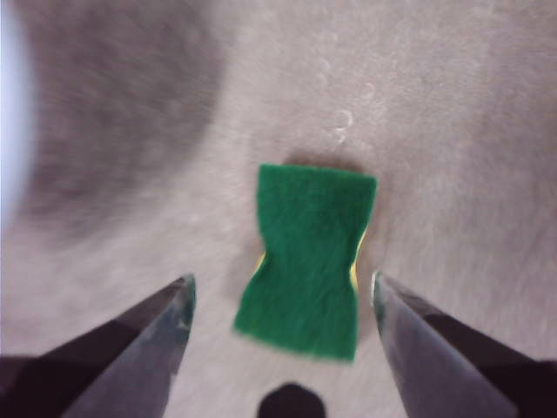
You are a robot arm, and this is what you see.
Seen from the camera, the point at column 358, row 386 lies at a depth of 230 mm.
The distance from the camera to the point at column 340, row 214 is 214 mm.
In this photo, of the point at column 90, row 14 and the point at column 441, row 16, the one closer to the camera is the point at column 441, row 16.
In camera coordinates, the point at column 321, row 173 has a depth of 220 mm.
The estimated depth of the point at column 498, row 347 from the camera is 87 mm.
